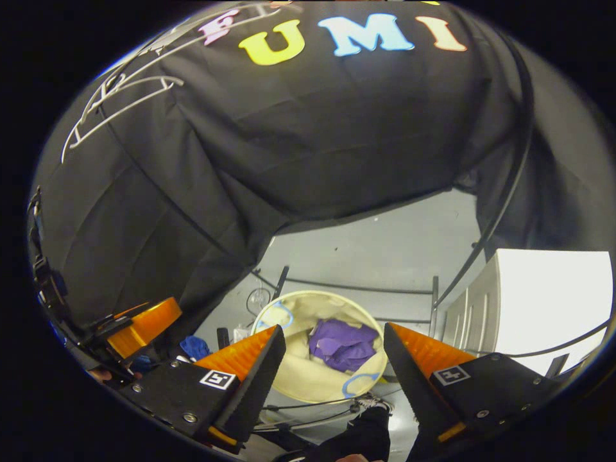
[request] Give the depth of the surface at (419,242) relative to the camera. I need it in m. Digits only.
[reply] 0.98
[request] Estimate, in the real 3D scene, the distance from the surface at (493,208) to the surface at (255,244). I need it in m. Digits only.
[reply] 1.49
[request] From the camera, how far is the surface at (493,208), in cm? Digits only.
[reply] 81
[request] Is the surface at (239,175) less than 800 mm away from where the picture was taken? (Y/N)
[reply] N
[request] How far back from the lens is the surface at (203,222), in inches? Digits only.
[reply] 42
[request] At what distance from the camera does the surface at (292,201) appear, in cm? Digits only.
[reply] 124
